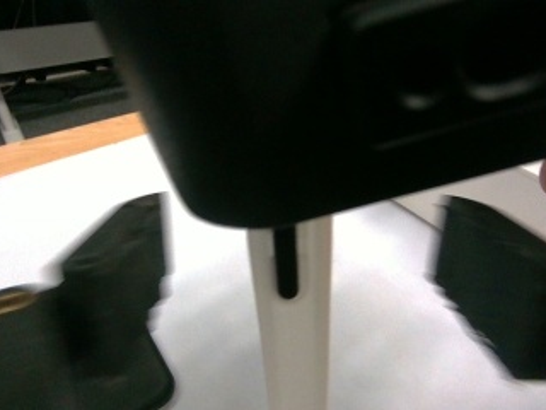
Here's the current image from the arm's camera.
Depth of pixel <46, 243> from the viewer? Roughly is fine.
0.29 m

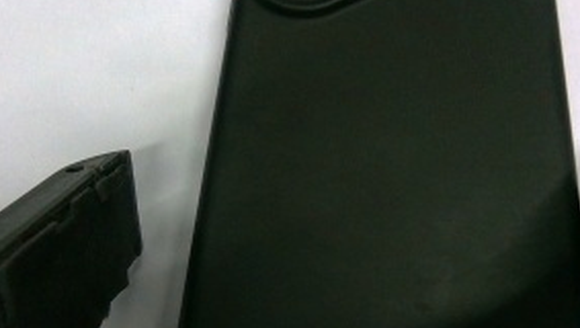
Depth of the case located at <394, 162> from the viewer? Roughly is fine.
0.08 m

